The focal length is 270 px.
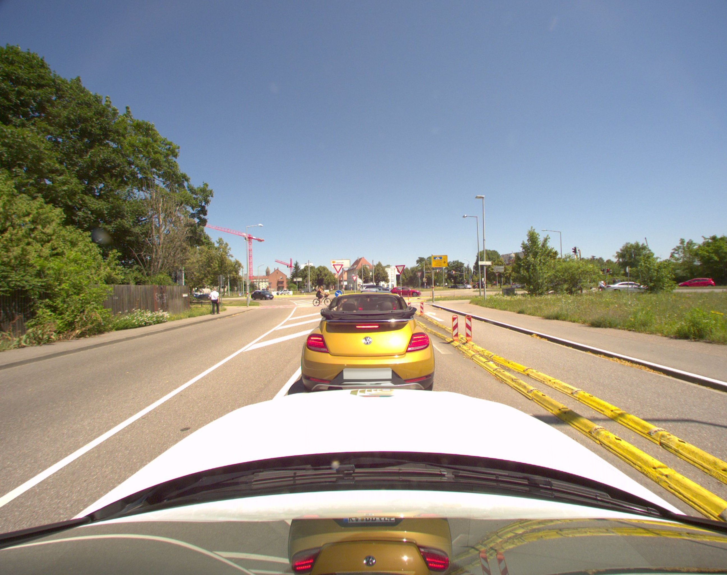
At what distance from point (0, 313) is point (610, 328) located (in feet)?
60.7

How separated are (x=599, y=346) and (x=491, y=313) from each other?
7.19m

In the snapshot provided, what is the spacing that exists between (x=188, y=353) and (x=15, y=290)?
21.9 ft

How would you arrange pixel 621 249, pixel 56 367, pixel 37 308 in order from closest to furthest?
pixel 56 367
pixel 37 308
pixel 621 249

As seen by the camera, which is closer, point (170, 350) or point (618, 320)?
point (170, 350)

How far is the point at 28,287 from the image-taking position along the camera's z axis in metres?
8.79

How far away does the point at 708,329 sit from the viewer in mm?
6184

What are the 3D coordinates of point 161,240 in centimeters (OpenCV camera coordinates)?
(-1347, -292, 1766)

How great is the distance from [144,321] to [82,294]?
285cm

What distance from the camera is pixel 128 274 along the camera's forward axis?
1568 centimetres

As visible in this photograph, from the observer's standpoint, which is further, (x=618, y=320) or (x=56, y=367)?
(x=618, y=320)

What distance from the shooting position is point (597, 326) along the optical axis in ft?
27.8

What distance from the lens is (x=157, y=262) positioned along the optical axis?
58.1 ft

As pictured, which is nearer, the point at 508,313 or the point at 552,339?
the point at 552,339

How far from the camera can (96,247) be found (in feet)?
49.3

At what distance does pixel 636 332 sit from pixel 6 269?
2119cm

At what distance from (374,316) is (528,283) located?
24.5m

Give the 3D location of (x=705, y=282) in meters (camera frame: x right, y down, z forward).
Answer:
(50.18, -0.55, 40.50)

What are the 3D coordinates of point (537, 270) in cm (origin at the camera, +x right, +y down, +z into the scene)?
(1412, -127, 2272)

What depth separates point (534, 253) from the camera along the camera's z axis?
2356cm

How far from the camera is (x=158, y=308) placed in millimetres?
15363

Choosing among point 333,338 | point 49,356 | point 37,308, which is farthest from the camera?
point 37,308

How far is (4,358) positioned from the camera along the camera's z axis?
6.98 meters
